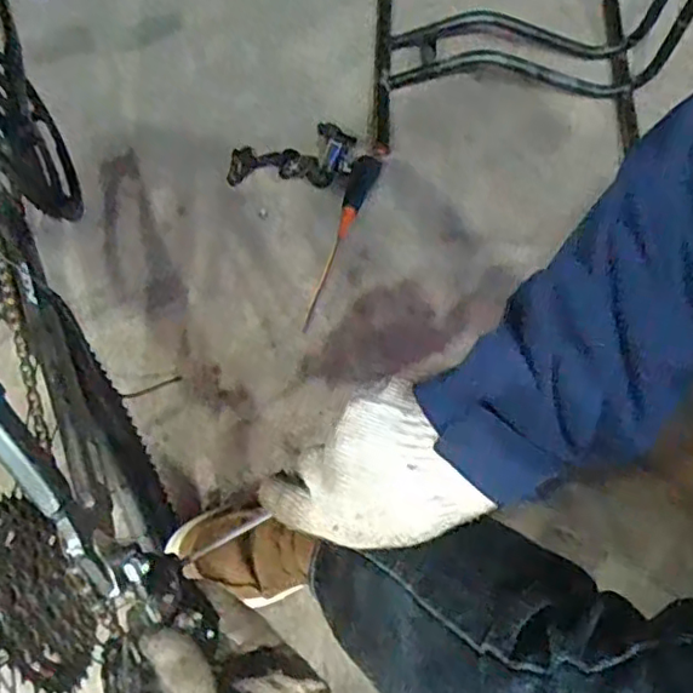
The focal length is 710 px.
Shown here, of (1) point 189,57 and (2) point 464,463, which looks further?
(1) point 189,57

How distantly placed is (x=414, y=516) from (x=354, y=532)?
3.6cm

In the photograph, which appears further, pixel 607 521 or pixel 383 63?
pixel 383 63

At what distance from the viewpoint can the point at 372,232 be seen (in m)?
0.953

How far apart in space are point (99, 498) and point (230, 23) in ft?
2.896

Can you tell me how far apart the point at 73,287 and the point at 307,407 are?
340mm

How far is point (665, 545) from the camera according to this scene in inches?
30.25

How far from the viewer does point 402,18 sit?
1130 millimetres

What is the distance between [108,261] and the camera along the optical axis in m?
0.921

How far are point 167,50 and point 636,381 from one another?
3.147 feet

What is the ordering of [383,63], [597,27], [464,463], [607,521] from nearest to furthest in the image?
[464,463] → [607,521] → [383,63] → [597,27]

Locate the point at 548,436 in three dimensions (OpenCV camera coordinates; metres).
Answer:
(0.107, 0.048, 0.374)

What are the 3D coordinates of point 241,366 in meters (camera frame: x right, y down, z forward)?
(-0.129, 0.025, 0.875)

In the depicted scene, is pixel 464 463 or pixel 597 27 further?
pixel 597 27

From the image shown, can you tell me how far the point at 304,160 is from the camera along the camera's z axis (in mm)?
979

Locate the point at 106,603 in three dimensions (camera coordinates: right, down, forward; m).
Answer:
(-0.143, 0.153, 0.421)

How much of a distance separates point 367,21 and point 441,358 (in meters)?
0.592

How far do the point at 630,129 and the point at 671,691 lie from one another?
0.946 metres

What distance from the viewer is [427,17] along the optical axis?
1109 millimetres

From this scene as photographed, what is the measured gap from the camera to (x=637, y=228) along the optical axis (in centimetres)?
36.2

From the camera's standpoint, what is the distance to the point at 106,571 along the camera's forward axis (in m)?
0.418

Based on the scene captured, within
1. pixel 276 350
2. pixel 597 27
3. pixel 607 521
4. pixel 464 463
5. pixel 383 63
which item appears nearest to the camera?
pixel 464 463

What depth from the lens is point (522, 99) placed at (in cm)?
105.3
